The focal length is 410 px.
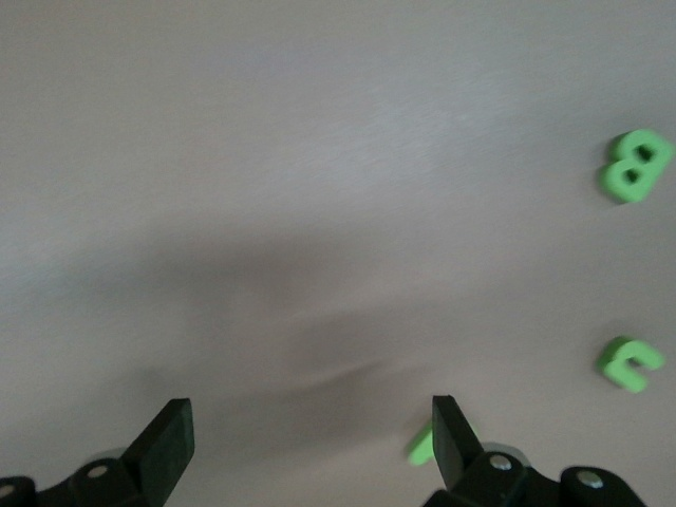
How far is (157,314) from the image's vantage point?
0.193 meters

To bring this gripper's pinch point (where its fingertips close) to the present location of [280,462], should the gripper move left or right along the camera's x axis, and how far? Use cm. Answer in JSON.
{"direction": "left", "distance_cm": 1.9}

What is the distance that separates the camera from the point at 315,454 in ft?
0.678

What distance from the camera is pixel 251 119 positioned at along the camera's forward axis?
7.27 inches

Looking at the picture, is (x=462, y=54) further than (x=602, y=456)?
No

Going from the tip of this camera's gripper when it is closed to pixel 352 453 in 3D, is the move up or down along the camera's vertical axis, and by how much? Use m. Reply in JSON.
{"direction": "down", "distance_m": 0.042}

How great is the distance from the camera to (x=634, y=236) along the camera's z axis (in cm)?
20.3

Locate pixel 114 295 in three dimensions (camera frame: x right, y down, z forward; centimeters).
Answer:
(-10.6, 1.9, 19.0)

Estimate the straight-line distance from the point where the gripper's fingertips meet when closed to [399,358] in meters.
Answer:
0.057

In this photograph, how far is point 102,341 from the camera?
19.3cm

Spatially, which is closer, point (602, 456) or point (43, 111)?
point (43, 111)

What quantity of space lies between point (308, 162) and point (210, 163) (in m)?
0.045

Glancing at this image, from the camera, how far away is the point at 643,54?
0.630 ft

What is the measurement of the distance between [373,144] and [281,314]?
0.300 ft

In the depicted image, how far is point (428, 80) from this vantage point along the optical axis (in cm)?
18.8

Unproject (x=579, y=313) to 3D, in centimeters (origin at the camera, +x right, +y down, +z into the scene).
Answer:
(12.2, 2.9, 20.7)

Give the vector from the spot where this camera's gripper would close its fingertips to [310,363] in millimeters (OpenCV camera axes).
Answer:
(-4, -6, 37)

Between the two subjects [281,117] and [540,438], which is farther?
[540,438]

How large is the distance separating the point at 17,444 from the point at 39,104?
6.34 inches

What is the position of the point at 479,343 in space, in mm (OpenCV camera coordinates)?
(70, 45, 205)

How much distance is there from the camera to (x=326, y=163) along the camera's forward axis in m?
0.189

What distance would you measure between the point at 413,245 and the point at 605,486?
122 mm

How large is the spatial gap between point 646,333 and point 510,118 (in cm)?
13.3

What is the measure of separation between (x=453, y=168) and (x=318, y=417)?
0.456 ft

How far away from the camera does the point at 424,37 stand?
0.185 m
